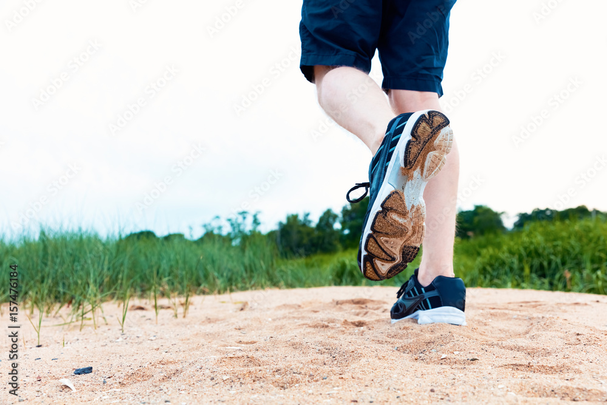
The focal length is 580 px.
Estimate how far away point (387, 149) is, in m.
0.888
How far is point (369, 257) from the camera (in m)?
0.916
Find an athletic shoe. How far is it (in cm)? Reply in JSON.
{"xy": [400, 191], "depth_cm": 88.8}
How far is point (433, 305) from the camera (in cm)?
105.1
